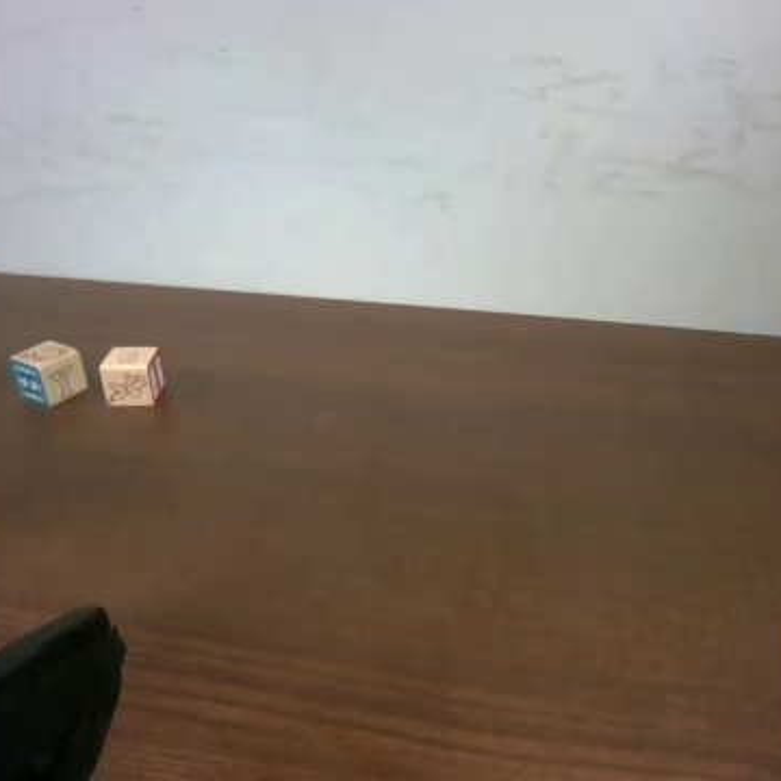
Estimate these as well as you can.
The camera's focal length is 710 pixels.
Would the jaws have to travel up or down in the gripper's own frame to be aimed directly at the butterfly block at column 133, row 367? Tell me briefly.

It's down.

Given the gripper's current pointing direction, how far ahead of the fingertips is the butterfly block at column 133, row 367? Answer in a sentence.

Depth-wise, along the approach, the butterfly block at column 133, row 367 lies in front of the fingers by 34.7 cm.

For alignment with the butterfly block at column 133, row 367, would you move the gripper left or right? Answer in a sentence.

To reach the butterfly block at column 133, row 367, the hand has to go left.

